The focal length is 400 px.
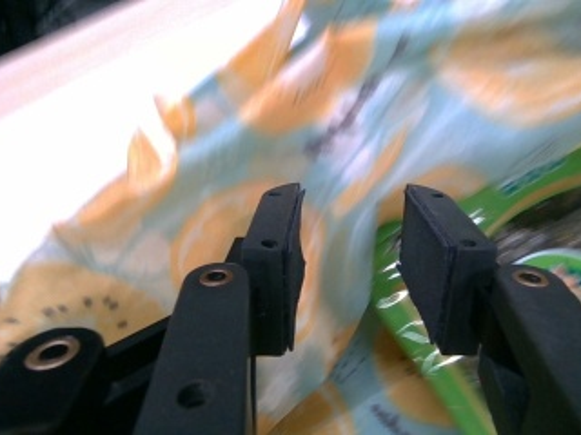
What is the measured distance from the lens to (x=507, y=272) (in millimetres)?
68

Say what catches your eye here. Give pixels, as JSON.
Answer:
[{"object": "printed cloth", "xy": [342, 136]}]

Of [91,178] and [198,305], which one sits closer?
[198,305]

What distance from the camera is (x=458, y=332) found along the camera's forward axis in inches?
2.98

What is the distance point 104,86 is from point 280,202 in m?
0.205

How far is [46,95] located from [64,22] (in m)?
1.444

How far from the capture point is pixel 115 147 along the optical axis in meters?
0.221

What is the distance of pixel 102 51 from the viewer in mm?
293

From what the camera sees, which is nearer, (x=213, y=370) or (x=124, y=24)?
(x=213, y=370)

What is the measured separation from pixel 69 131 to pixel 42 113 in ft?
0.098

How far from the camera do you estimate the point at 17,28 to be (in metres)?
1.299

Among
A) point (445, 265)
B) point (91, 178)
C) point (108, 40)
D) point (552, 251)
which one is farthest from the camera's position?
point (108, 40)

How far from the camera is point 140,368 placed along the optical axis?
68 millimetres

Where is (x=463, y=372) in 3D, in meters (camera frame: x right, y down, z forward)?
(0.052, 0.047, 0.114)

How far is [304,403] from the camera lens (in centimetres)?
14.0

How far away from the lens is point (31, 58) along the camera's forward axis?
312 mm

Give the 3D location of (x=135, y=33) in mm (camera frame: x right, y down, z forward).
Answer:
(-111, -133, 294)
